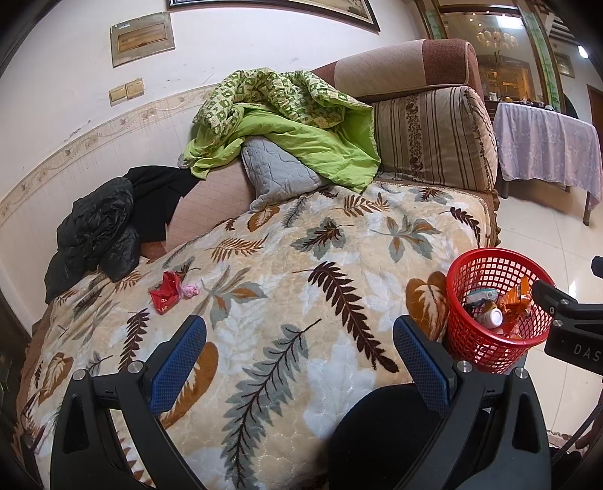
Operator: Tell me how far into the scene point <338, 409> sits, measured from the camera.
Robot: ~7.8in
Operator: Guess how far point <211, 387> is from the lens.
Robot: ~9.0in
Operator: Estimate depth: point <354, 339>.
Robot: ~10.4in
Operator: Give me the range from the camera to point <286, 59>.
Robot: ~41.8in
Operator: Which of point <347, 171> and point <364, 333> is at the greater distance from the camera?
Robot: point <347, 171>
